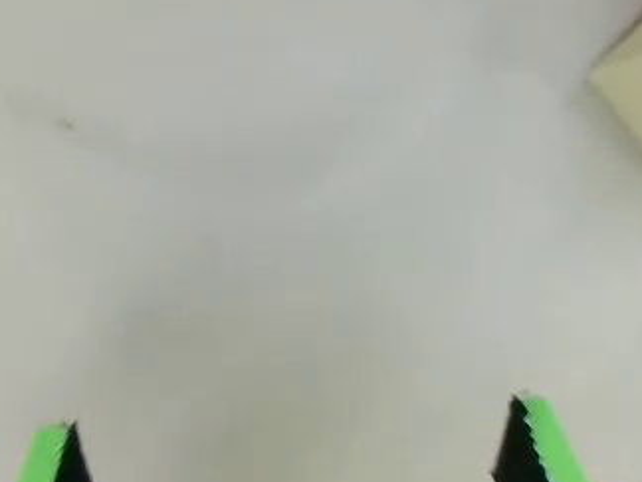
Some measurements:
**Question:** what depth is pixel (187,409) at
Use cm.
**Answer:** 36.5

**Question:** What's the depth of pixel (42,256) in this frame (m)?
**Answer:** 0.355

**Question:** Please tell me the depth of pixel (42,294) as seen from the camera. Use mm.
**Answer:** 356

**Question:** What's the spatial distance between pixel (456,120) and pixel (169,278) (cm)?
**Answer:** 16.9

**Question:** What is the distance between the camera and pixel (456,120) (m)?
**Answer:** 0.365

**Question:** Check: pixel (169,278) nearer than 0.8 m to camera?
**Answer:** Yes.

